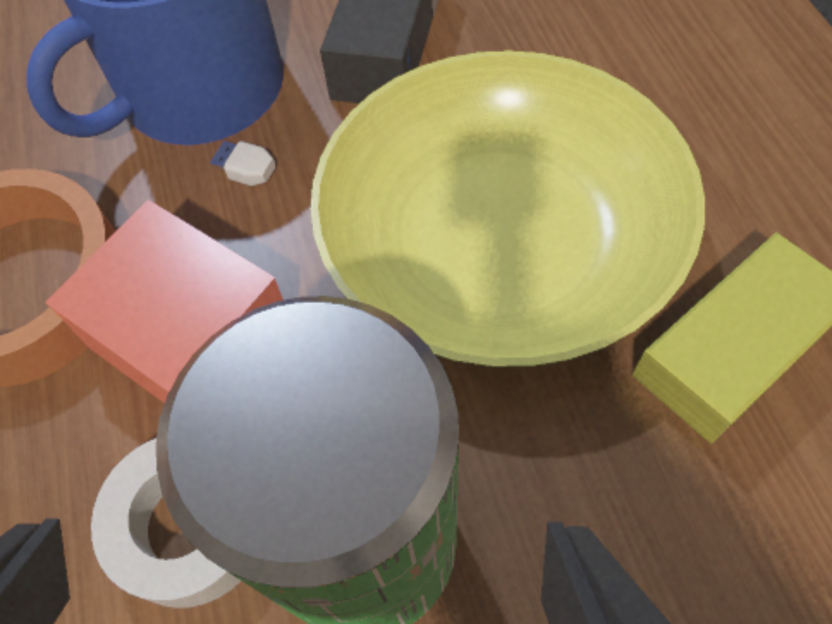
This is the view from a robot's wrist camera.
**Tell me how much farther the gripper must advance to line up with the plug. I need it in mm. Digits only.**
253

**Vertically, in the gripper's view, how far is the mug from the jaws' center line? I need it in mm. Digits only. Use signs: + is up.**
87

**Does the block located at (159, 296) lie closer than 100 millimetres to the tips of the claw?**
No

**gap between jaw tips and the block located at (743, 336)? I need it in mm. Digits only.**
212

